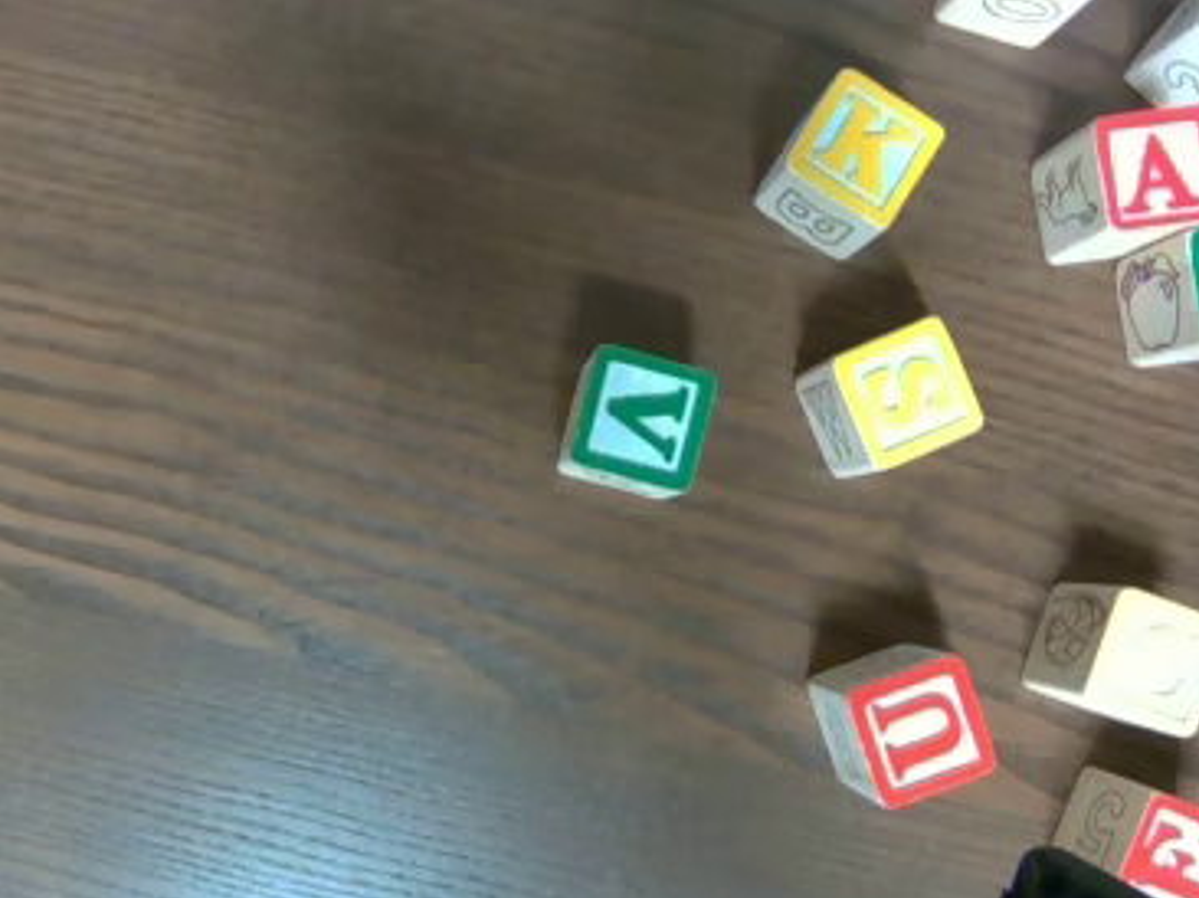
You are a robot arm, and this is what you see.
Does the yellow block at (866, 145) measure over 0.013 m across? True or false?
true
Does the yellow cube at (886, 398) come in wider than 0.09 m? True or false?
false
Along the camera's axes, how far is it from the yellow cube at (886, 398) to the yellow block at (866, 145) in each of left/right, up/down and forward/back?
left 0.004 m; up 0.062 m; forward 0.001 m
